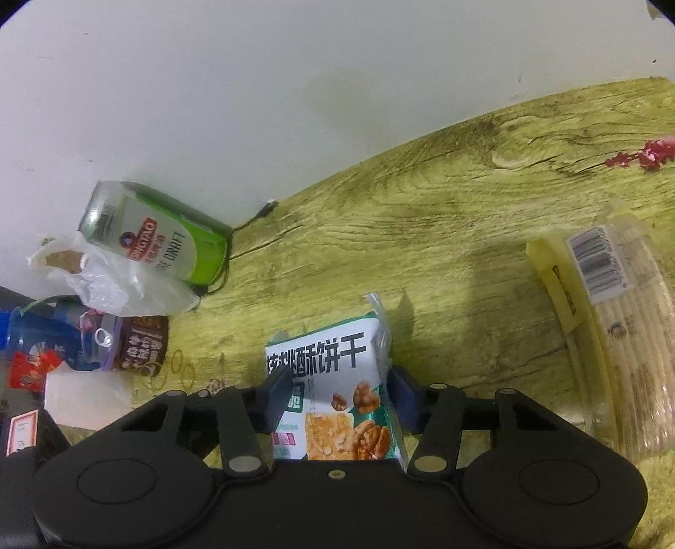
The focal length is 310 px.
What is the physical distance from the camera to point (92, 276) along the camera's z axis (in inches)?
10.38

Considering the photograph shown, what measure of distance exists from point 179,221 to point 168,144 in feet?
0.281

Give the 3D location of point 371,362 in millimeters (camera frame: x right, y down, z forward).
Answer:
(13, 27, 126)

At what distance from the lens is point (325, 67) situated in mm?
163

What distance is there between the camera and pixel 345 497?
0.160 ft

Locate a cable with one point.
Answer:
(249, 224)

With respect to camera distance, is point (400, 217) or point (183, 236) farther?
point (183, 236)

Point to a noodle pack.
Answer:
[624, 338]

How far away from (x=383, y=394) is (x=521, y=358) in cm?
7.7

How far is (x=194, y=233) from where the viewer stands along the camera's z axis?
291 mm

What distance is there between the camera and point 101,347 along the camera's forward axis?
1.072 feet

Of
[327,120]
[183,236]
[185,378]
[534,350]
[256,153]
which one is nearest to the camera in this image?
[534,350]

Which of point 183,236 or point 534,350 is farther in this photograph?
point 183,236

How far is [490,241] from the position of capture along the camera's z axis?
0.545ft

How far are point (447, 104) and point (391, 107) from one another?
4.1 centimetres

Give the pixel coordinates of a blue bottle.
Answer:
(46, 338)

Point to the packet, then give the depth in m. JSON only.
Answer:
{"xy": [333, 363], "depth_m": 0.137}

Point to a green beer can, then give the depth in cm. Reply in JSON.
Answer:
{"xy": [168, 245], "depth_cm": 27.0}

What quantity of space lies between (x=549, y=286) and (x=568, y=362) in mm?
39

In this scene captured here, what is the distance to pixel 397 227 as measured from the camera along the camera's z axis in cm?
20.9

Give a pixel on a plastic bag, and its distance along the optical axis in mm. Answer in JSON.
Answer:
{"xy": [114, 283], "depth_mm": 269}

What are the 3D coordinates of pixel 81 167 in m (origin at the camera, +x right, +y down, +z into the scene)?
(-0.252, -0.126, 0.212)

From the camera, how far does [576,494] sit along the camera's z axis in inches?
1.52
